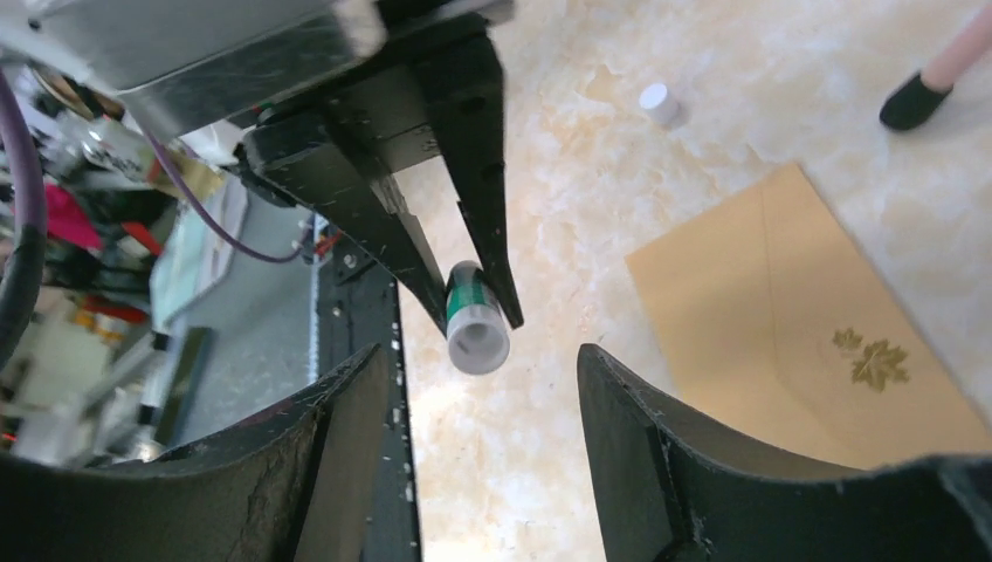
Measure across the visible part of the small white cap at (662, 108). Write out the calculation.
Physical span ~ 2.9 cm
Edge pixels: (646, 87), (673, 121)
Span in the image = sqrt((673 - 646)**2 + (121 - 87)**2) = 43 px
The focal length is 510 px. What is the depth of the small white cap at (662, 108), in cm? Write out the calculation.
Depth = focal length * physical span / span in the image = 510 * 2.9 / 43 = 34.4 cm
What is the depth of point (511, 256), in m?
0.398
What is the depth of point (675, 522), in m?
0.072
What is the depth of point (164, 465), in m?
0.065
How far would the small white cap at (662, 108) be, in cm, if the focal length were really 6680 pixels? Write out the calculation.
Depth = focal length * physical span / span in the image = 6680 * 2.9 / 43 = 450.5 cm
